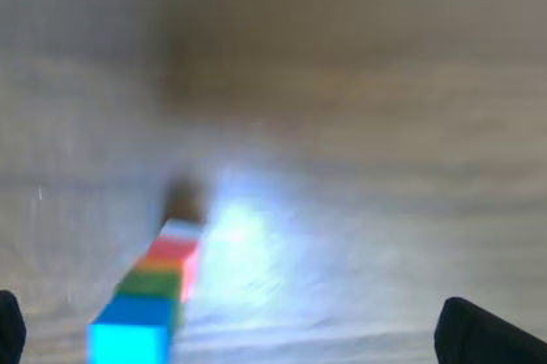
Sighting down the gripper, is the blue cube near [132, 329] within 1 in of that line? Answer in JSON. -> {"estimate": false}
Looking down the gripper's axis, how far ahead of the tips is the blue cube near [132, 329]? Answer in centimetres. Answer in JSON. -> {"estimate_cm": 4}
